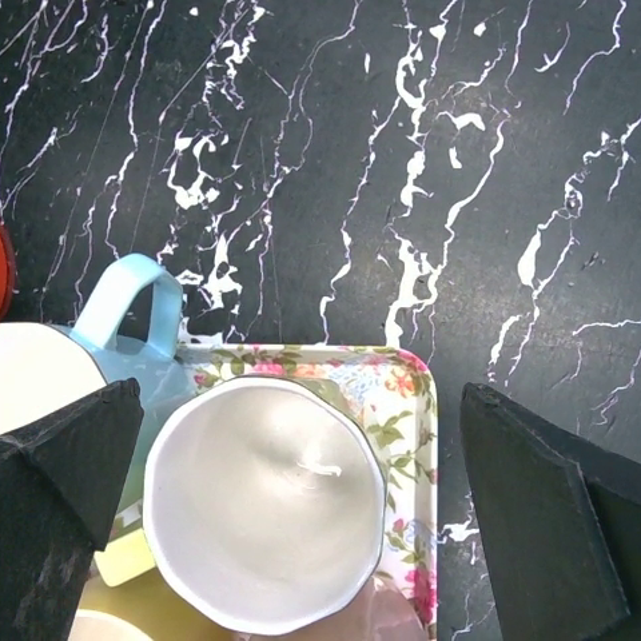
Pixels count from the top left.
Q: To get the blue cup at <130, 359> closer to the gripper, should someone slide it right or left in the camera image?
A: right
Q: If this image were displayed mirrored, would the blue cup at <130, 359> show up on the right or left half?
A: right
